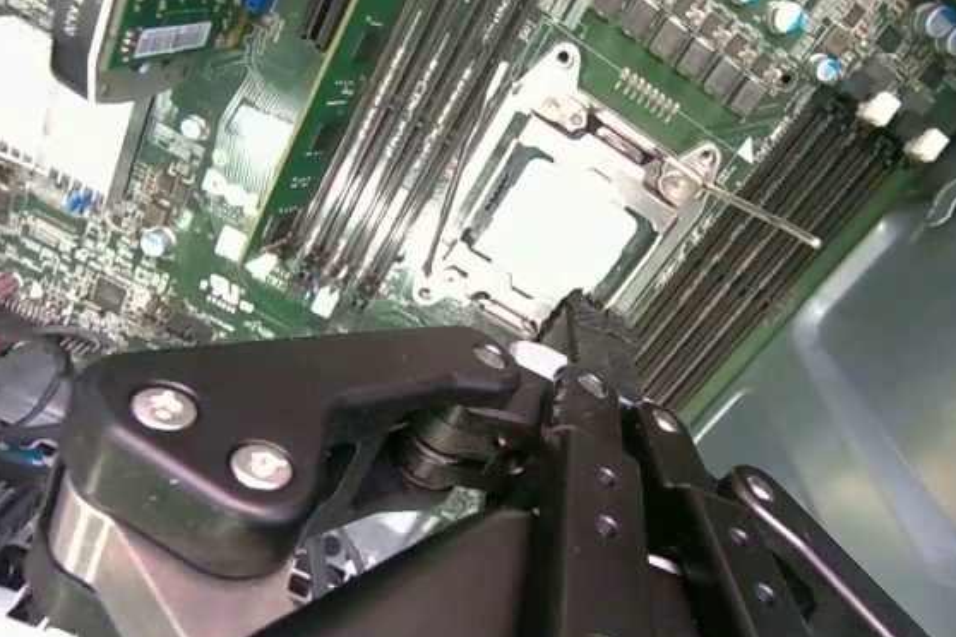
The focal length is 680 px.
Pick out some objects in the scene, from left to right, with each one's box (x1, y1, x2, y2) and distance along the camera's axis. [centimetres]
black memory slot: [636, 103, 828, 334]; 21.5 cm
black memory slot: [637, 116, 841, 368]; 23.7 cm
black memory slot: [646, 144, 870, 396]; 22.7 cm
black memory slot: [654, 158, 893, 406]; 26.7 cm
blue capacitor: [768, 0, 807, 36]; 19.4 cm
blue capacitor: [807, 53, 845, 84]; 20.1 cm

